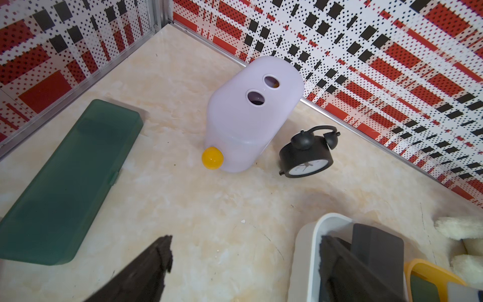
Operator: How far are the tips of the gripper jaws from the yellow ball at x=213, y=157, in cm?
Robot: 14.9
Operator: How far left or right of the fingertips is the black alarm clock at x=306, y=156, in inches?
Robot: 3.9 to the right
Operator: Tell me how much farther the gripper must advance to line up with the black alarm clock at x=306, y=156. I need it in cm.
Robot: 17.7
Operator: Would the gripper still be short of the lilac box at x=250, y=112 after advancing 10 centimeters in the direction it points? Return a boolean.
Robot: True
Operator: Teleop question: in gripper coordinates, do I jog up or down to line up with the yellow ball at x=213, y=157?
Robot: down
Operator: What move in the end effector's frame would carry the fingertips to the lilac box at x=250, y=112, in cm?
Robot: 0.9 to the right, then 2.6 up, then 16.3 forward
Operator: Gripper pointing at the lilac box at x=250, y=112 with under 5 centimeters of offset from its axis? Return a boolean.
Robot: True
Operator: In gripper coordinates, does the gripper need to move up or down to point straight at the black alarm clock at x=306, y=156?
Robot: down
